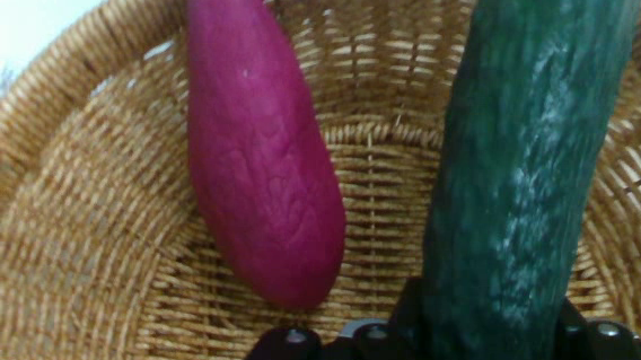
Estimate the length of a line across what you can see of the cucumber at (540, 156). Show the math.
Real size ~ 3.1 cm
Edge pixels: (445, 133), (594, 170)
Size in the image = sqrt((594 - 445)**2 + (170 - 133)**2) = 154 px
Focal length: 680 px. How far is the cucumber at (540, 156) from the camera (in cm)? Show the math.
Distance = focal length * real size / size in the image = 680 * 3.1 / 154 = 13.7 cm
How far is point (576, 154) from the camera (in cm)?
13.4
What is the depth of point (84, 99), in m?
0.226
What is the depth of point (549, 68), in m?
0.129
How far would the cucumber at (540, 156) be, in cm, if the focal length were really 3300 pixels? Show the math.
Distance = focal length * real size / size in the image = 3300 * 3.1 / 154 = 66.4 cm
